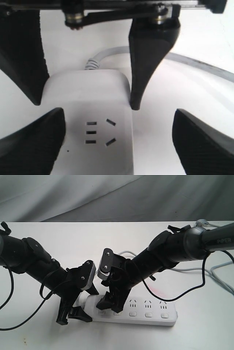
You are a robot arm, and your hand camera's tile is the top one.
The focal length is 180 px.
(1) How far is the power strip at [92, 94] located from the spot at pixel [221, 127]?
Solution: about 11.5cm
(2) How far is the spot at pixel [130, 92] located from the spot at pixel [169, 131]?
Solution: about 4.3cm
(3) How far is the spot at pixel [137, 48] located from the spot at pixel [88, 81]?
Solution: about 6.5cm
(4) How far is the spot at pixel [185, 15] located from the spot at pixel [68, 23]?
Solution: about 16.4cm
